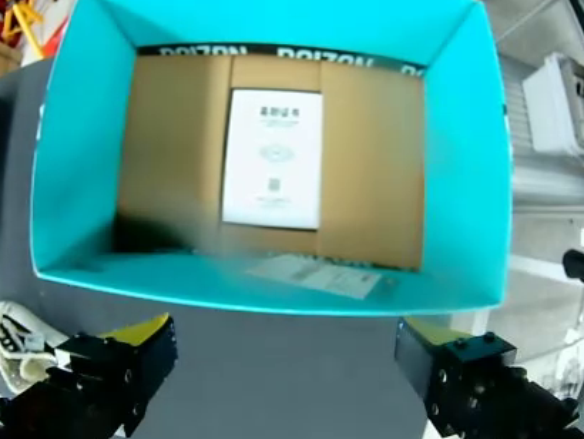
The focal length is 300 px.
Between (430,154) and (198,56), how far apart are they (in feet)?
1.036

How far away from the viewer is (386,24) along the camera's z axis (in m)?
0.260

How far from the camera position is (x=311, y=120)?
343 millimetres

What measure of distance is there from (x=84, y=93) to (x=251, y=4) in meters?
0.194

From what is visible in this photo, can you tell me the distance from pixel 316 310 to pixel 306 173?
189 mm

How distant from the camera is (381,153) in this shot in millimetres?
343

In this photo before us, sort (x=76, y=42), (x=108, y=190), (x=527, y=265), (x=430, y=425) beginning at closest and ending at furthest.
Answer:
(x=76, y=42)
(x=108, y=190)
(x=430, y=425)
(x=527, y=265)

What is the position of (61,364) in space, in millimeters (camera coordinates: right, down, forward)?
(-65, 41, 60)

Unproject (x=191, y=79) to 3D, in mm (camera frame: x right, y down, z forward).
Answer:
(-126, -176, 336)

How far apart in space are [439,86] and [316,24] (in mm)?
159

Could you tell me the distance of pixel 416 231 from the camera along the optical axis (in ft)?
1.133

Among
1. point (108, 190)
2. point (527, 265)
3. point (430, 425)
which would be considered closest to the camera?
point (108, 190)

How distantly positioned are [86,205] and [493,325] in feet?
2.041

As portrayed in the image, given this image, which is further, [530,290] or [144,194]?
[530,290]

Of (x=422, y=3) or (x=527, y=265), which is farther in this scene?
(x=527, y=265)

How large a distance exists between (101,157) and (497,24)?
2.049 feet

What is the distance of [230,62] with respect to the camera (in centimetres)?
33.7

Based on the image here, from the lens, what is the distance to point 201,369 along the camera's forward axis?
351 mm

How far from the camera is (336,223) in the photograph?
34.6cm

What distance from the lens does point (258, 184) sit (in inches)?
13.57

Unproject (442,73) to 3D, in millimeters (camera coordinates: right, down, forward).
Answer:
(176, -170, 292)

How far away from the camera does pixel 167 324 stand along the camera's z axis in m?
0.099

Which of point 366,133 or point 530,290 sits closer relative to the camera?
point 366,133
